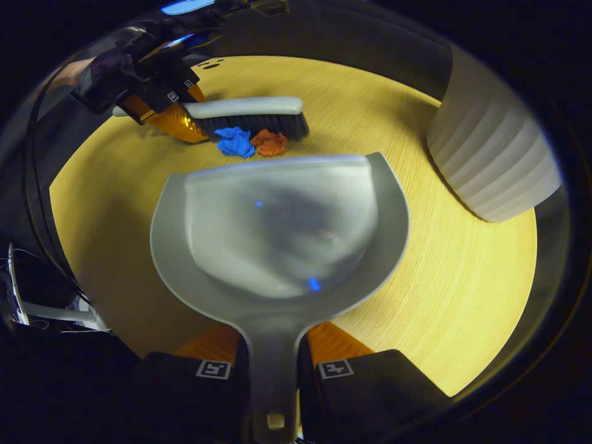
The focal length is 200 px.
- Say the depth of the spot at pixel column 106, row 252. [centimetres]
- Roughly 17.3 centimeters from the viewpoint.
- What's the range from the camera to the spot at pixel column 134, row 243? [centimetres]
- About 17.9 centimeters.
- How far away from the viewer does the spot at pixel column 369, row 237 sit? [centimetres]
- The depth is 15.7 centimeters.
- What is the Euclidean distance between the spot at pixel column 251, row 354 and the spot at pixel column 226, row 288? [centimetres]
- Straight line: 7.6 centimeters.
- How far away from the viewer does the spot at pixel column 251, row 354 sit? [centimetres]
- Close to 8.0 centimeters.
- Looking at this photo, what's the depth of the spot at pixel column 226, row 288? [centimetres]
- Close to 14.6 centimeters.
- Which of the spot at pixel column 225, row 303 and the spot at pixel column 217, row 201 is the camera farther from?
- The spot at pixel column 217, row 201 is further away.
